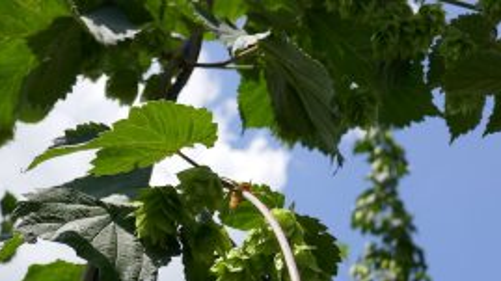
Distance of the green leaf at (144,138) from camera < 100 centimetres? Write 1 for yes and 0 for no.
1

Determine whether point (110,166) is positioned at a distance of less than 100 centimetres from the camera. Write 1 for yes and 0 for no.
1

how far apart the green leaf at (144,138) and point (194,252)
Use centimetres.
Somewhere around 6.4 centimetres.

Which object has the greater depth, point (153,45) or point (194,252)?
It's point (153,45).

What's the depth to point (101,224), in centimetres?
About 69.4 centimetres from the camera.

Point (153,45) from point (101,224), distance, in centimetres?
Around 19.5 centimetres.

